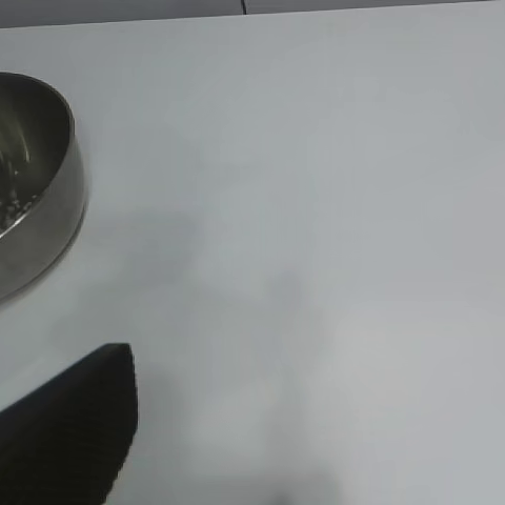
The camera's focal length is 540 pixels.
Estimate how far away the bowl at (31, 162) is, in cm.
41.9
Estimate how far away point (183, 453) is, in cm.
31.8
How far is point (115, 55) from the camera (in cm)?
57.5
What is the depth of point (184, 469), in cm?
31.3
